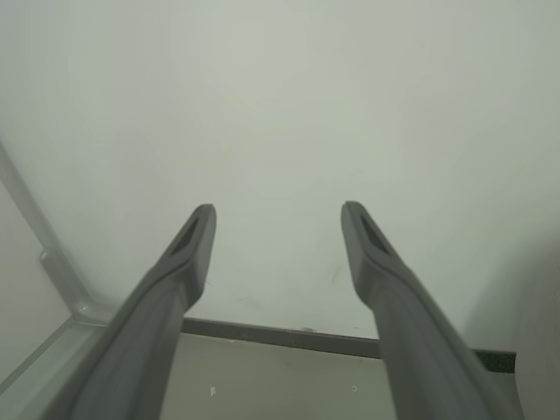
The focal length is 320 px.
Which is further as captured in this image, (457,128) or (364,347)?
(364,347)

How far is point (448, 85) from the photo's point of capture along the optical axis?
0.333 metres

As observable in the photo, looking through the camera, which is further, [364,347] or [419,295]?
[364,347]

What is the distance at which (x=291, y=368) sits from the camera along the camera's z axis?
61.3cm

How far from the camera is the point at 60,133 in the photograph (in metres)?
0.523

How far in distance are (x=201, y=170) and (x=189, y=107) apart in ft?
0.317

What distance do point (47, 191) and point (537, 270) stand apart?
2.731 ft

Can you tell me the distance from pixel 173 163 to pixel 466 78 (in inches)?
15.72

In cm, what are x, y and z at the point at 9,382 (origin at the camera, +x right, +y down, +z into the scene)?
(-53.3, 34.2, 58.5)

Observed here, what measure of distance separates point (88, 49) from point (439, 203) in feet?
1.716

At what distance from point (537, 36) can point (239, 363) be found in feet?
2.182

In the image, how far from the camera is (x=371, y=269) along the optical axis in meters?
0.084

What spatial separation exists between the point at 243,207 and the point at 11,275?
510mm

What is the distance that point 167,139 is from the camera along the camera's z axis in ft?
1.540

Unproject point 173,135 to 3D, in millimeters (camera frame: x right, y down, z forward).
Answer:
(-159, -113, 463)

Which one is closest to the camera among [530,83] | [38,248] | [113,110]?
[530,83]

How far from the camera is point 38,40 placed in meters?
0.439

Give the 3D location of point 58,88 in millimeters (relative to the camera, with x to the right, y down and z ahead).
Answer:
(-354, -194, 475)

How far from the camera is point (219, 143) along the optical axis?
0.448m

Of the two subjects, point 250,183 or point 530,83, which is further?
point 250,183

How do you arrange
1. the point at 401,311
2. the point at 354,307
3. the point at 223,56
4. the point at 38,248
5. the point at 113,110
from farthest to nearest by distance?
the point at 38,248 → the point at 354,307 → the point at 113,110 → the point at 223,56 → the point at 401,311

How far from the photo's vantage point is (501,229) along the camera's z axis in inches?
15.85

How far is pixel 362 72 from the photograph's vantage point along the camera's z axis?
35.0cm
